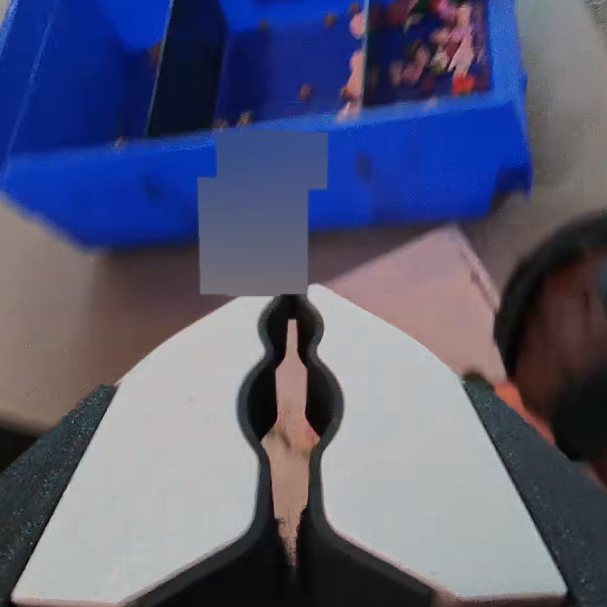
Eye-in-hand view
depth of the point at (x=194, y=536)
Report lengths in centimetres.
It's about 7 centimeters away.
i need the depth for the point at (x=559, y=593)
Report lengths in centimetres.
About 6 centimeters.
What's the depth to the point at (x=512, y=584), in centimetres?
About 6 centimeters from the camera.
Please determine whether the point at (x=151, y=169) is closer to the camera than the point at (x=405, y=466). (Y/N)
N.
please estimate depth for the point at (x=102, y=521)
Report lengths in centimetres.
About 7 centimeters.
How far from the camera would you say the point at (x=235, y=484) is, in centimetres?
8 centimeters.
